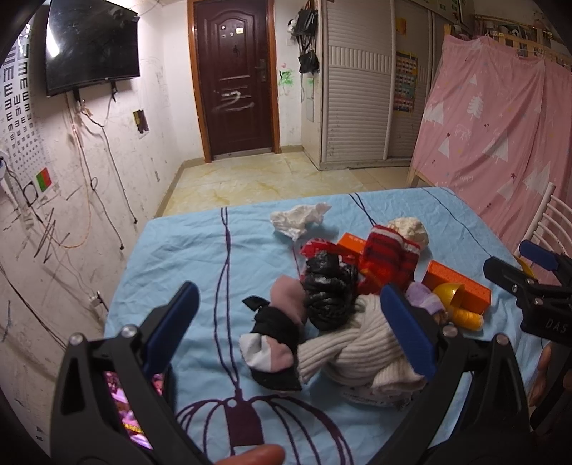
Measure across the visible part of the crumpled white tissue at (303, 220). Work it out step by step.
Physical size ≈ 6.3 cm
Endpoints: (275, 229), (323, 215)
Size in the image = sqrt((323 - 275)^2 + (229 - 215)^2) = 50 px
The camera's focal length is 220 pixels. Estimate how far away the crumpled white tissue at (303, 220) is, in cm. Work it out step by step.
Distance from the camera = focal length * physical size / size in the image = 220 * 6.3 / 50 = 27.7 cm
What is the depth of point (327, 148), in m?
2.001
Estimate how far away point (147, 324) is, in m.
0.067
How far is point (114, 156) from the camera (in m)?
0.941
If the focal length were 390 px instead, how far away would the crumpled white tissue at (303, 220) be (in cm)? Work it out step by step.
Distance from the camera = focal length * physical size / size in the image = 390 * 6.3 / 50 = 49.1 cm
